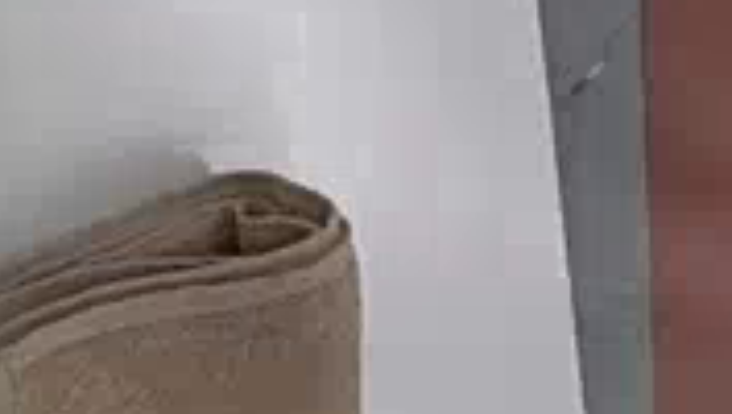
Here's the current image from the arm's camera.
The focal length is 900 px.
(1) Say the depth of pixel x=328, y=382. [centimeters]
Solution: 34.4
(2) What's the camera's distance to pixel x=680, y=10 (centimeters)?
Solution: 258.2
(3) Between pixel x=386, y=130 and pixel x=303, y=200, which is further from where the shot was taken?
Solution: pixel x=386, y=130
(4) Is pixel x=663, y=316 or is pixel x=138, y=238 the farther one from the camera?
Solution: pixel x=663, y=316
(5) pixel x=308, y=329 further than 58cm from cam
Solution: no
